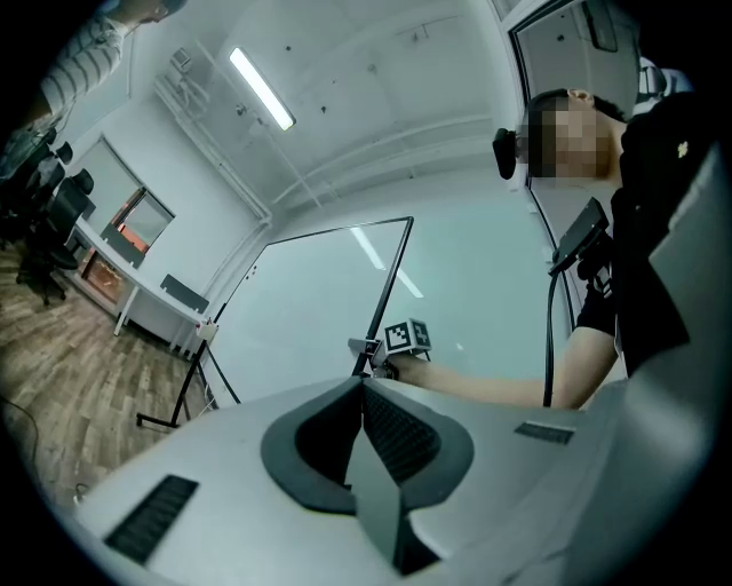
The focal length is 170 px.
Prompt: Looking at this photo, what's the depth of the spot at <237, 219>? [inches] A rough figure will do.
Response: 98

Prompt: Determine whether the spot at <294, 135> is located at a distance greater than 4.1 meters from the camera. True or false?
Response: False.

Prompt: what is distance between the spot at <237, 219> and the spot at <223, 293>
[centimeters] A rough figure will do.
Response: 130

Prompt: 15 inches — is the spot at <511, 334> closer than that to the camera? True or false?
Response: False.

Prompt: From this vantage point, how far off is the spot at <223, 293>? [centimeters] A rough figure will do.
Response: 233

